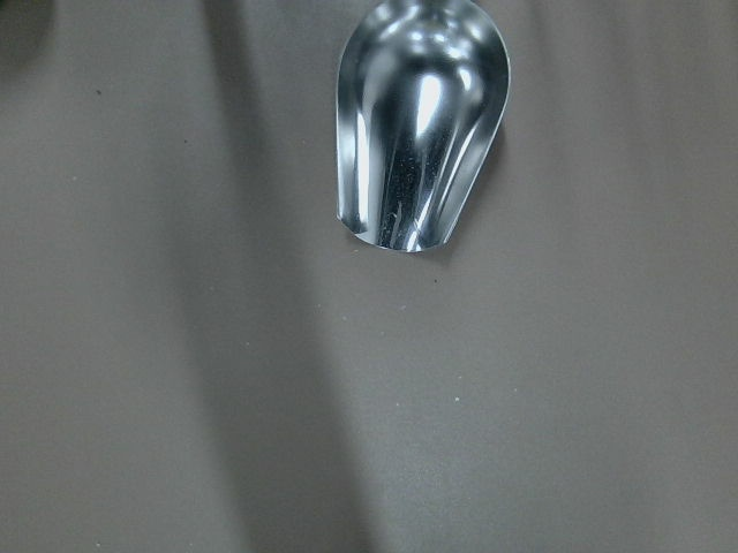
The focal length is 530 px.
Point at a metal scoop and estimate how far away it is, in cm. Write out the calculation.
Pixel: (423, 75)
Endpoints: (337, 126), (497, 126)
Size in the image = 497 - 337 = 160 px
Actual size ≈ 9.4 cm
Distance from the camera = focal length × actual size / size in the image = 530 × 9.4 / 160 = 31.1 cm
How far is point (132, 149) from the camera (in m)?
0.35
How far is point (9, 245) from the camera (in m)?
0.36
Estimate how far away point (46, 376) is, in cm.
36.1
